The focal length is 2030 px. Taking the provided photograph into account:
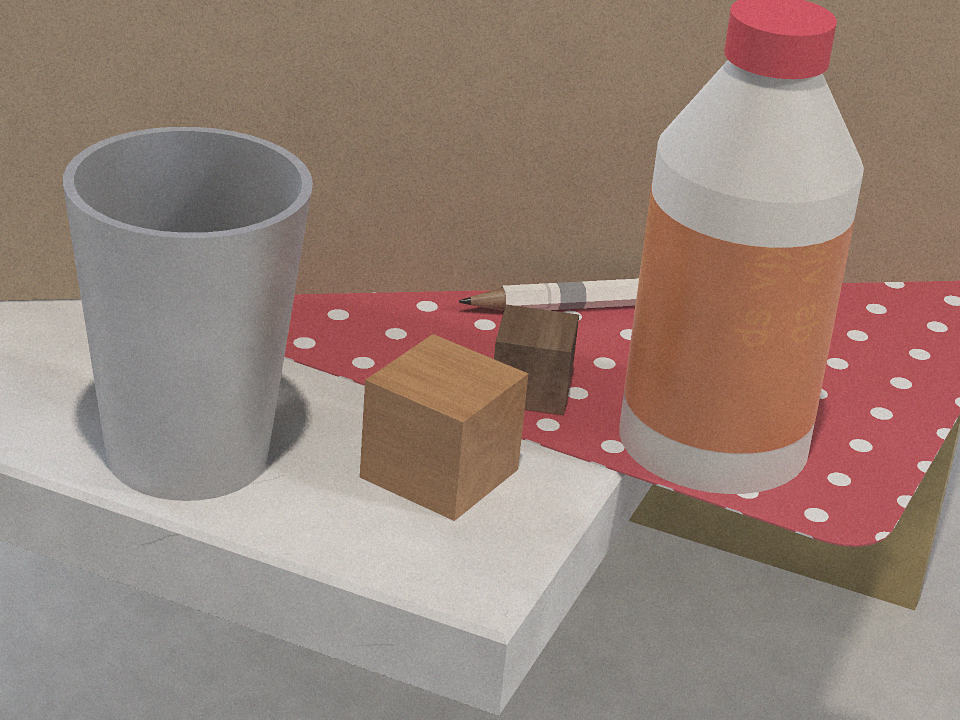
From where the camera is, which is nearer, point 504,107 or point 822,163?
point 822,163

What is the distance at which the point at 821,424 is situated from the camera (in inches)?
26.02

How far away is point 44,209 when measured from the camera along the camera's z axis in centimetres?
67.3

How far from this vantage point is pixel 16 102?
65.1 centimetres

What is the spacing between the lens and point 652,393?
618mm

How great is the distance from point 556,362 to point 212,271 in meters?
0.136

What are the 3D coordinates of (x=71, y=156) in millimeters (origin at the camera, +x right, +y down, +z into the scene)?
(-133, -66, 664)

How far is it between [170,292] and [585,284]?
19.9cm

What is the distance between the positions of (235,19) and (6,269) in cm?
11.7

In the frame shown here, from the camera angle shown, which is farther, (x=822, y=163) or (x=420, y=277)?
(x=420, y=277)

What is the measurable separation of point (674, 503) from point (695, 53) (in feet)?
3.690

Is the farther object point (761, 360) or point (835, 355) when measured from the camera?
point (835, 355)

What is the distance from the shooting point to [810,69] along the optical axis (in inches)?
22.38

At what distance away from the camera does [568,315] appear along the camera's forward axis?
66.0cm

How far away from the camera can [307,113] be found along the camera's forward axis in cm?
67.1

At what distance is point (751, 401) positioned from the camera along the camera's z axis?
605 mm

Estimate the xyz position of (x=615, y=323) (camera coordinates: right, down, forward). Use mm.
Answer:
(47, -13, 707)

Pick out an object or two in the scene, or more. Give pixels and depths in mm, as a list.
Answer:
- cube [539,353]: 643 mm
- cup [187,299]: 554 mm
